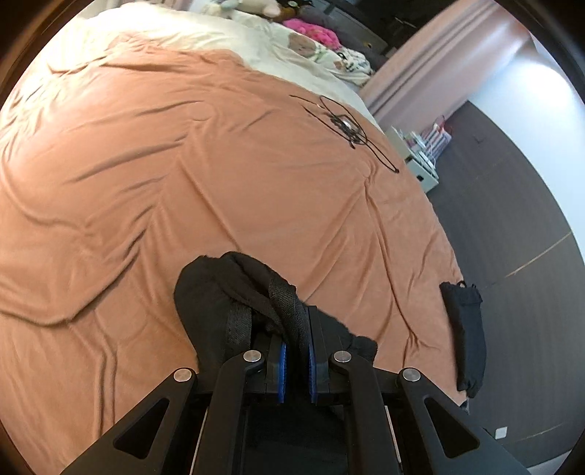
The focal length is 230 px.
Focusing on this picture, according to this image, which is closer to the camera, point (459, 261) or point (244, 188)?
point (244, 188)

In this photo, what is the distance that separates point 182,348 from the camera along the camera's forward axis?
17.0 cm

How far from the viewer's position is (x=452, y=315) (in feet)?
1.385

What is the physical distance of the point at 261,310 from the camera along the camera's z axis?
10.3 centimetres

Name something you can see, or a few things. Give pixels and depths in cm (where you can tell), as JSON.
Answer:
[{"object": "tangled black cable", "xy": [347, 124]}, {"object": "orange-brown blanket", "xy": [182, 164], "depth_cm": 25.9}, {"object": "pants", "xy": [226, 292]}]

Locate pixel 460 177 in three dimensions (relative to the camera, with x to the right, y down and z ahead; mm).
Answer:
(1185, -528, 1188)

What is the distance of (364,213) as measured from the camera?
42.4cm

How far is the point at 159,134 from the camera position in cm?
25.4

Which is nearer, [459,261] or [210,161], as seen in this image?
[210,161]

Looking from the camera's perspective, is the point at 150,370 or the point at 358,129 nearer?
the point at 150,370

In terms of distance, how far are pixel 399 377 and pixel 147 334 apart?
192 millimetres

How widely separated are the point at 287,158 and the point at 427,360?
451 millimetres

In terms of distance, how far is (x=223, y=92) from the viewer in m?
0.365

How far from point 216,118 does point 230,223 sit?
8.47 inches

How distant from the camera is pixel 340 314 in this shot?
27.5cm

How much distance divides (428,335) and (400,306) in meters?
0.104

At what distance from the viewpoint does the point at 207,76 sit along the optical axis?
368 millimetres

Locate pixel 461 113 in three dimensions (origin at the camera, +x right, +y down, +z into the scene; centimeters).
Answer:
(132.3, -108.2, 111.2)
